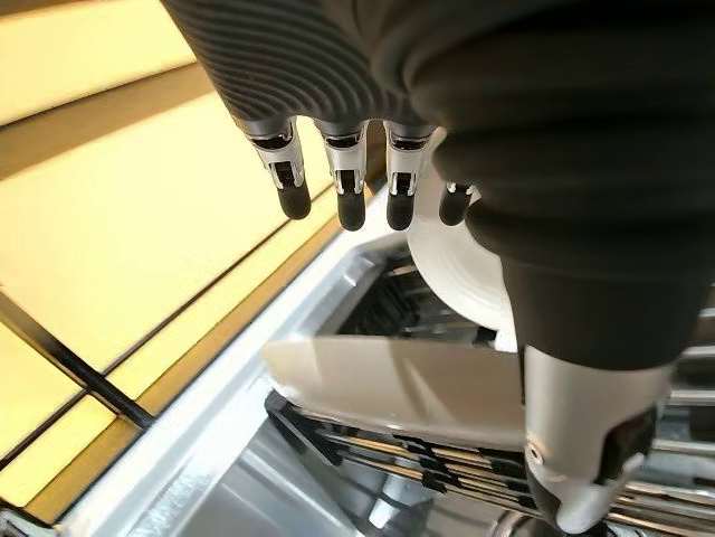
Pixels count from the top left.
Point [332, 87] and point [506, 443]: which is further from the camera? Point [506, 443].
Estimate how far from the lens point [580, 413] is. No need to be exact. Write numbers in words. Sixty-five millimetres.
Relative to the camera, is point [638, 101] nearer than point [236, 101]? Yes.
